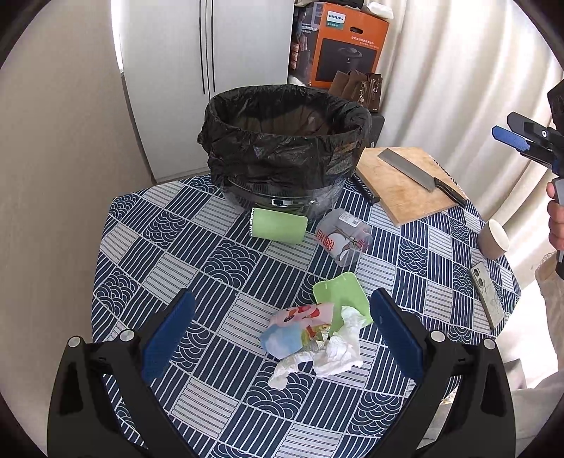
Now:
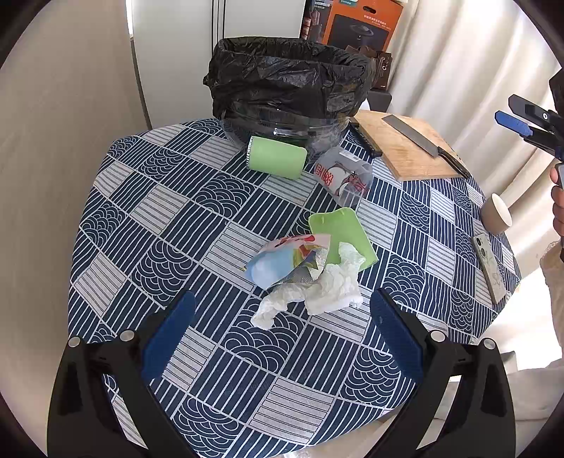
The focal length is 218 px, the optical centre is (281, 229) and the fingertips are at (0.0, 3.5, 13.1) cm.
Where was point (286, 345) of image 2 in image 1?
[299, 397]
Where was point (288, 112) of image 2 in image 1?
[287, 188]
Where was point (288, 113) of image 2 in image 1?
[287, 188]
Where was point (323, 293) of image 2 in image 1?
[328, 359]
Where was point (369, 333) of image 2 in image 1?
[371, 379]
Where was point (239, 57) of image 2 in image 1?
[234, 132]
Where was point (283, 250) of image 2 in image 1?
[292, 328]
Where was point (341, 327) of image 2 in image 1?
[346, 378]
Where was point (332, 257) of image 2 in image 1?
[336, 322]
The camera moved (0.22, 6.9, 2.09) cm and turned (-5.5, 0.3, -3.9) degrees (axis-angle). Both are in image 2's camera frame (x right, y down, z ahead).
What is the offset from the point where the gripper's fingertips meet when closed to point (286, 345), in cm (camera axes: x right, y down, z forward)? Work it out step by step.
Match in image 1: (299, 397)
Lens distortion: too large to triangulate
Depth ≈ 22.2 cm
Right of the camera ≈ 0.6 cm
Down from the camera ≈ 13.1 cm
From the fingertips = (right, down, depth) - fingertips = (0.6, 13.1, 22.2) - (0.0, 3.5, 13.1) = (0.6, 9.6, 9.1) cm
Between the fingers? no
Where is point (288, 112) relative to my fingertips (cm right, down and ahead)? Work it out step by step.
Match in image 1: (287, 188)
Lens distortion: too large to triangulate
Depth ≈ 24.3 cm
Right of the camera ≈ 0.9 cm
Down from the camera ≈ -14.5 cm
From the fingertips = (right, down, depth) - fingertips = (0.9, -14.5, 24.3) - (0.0, 3.5, 13.1) = (0.9, -18.0, 11.2) cm
Between the fingers? no
